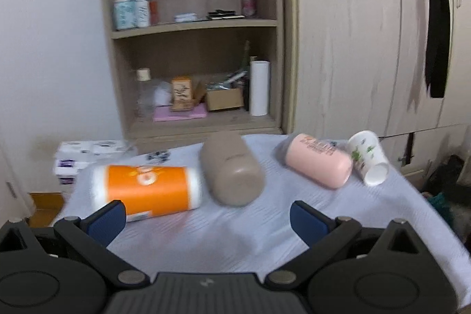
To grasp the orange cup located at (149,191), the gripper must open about 7 centimetres.
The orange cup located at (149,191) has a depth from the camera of 31 centimetres.
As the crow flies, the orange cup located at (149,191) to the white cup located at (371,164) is 34 centimetres.
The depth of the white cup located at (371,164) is 35 centimetres.
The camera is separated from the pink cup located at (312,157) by 37 centimetres.
